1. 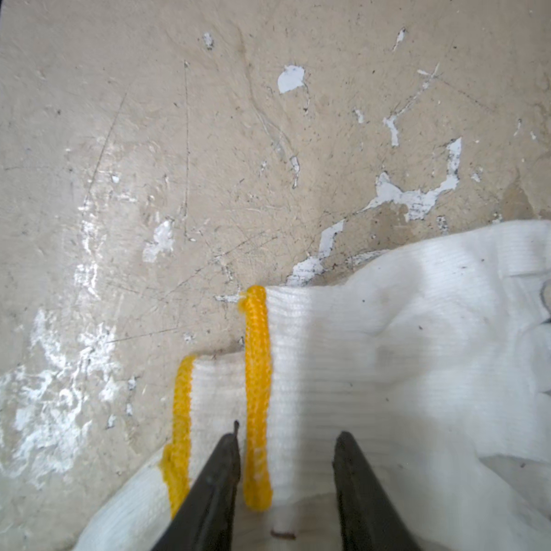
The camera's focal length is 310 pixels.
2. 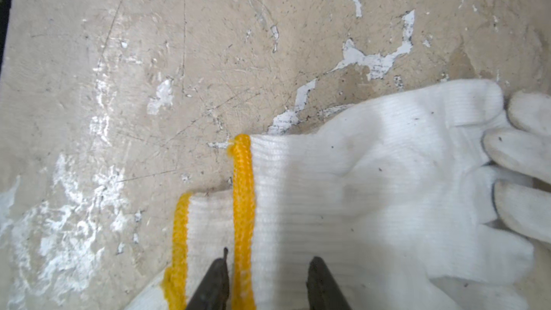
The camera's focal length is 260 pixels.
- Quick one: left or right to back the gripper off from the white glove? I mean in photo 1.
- left
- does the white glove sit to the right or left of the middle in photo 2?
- right
